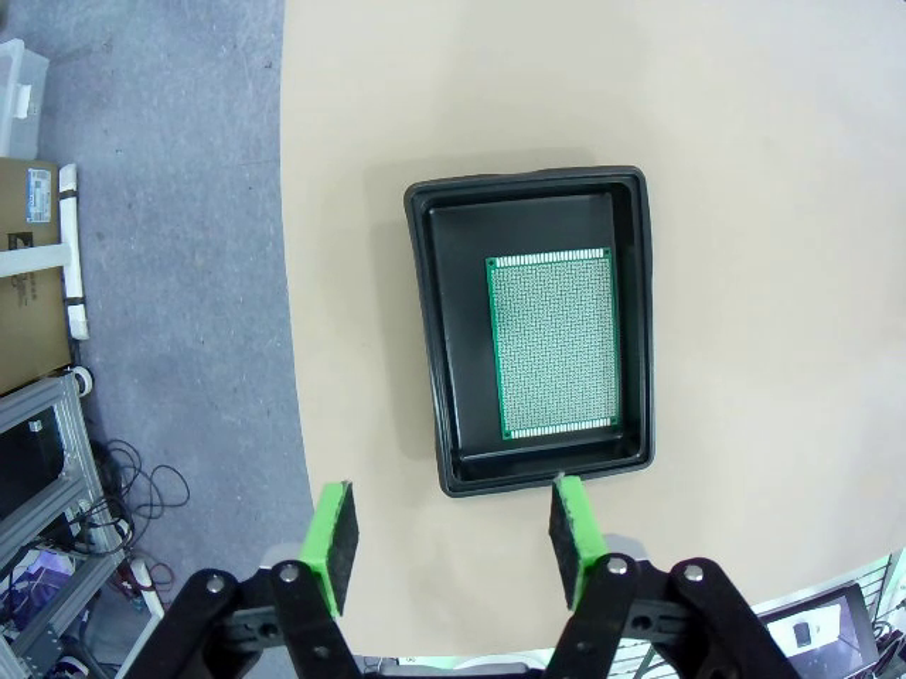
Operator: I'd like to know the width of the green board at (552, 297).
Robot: 3.2 inches.
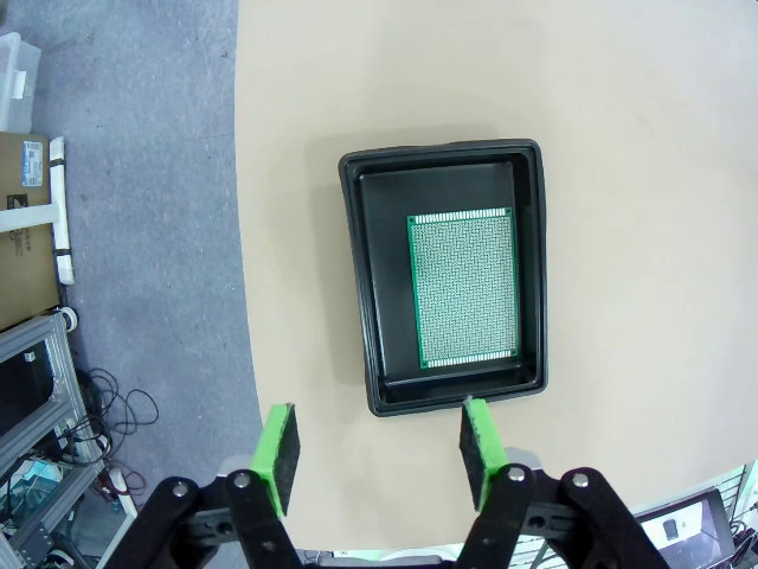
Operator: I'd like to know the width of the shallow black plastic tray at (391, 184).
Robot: 5.3 inches.
